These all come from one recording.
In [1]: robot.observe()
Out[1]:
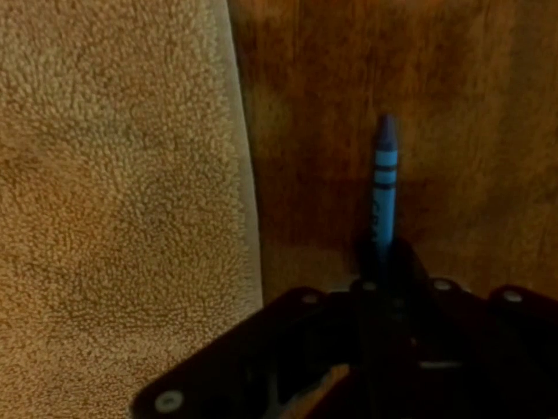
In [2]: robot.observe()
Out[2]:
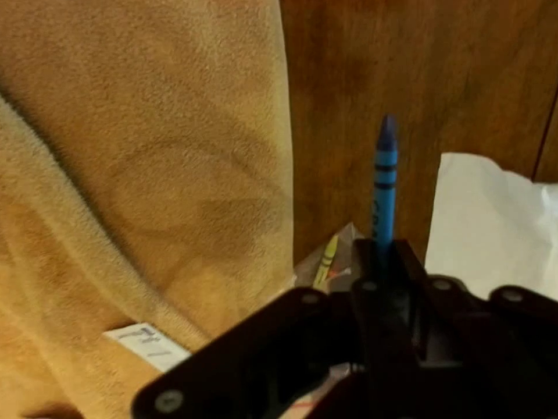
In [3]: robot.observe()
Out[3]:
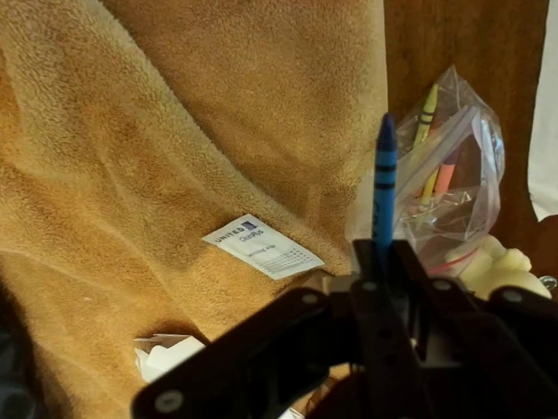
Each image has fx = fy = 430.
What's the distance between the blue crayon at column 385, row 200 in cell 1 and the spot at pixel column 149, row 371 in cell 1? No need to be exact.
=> Around 5 inches
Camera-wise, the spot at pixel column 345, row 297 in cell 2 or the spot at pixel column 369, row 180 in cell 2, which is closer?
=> The spot at pixel column 345, row 297 in cell 2
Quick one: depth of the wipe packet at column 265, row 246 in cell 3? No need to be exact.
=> Around 13 inches
